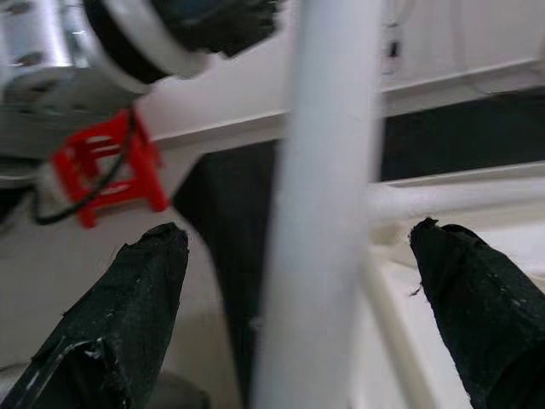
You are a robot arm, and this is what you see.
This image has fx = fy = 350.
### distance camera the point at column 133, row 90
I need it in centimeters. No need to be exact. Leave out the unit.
16

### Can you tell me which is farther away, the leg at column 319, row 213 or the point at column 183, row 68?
point at column 183, row 68

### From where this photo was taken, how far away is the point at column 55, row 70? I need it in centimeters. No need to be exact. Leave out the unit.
14

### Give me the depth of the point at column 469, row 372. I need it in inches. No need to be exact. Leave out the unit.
3

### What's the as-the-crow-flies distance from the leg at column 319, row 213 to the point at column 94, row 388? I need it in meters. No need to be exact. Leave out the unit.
0.06

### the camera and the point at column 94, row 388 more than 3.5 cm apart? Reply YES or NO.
YES

